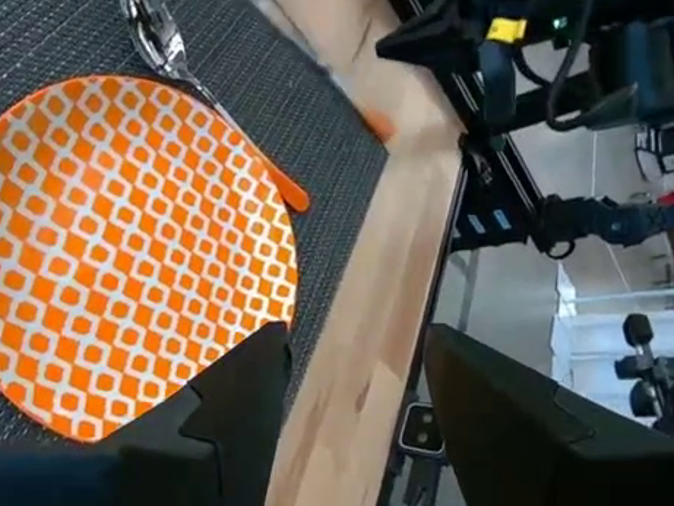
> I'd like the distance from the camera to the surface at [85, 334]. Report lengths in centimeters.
25.2 centimeters
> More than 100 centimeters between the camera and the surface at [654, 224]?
no
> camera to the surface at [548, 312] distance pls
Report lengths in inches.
129.8 inches
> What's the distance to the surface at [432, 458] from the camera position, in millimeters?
423 millimeters
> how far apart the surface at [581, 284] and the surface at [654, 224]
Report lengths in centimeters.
340.1 centimeters
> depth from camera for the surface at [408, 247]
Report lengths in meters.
0.521 meters
